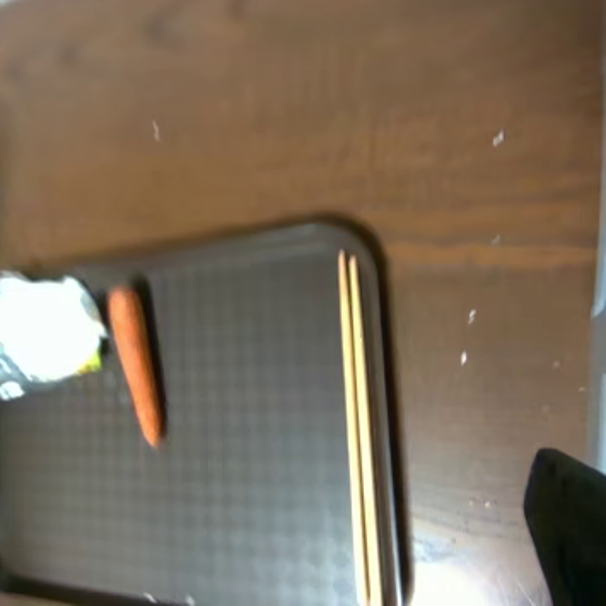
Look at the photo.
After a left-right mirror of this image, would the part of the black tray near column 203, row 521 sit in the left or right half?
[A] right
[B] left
A

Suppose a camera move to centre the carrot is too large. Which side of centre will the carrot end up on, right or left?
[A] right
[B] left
A

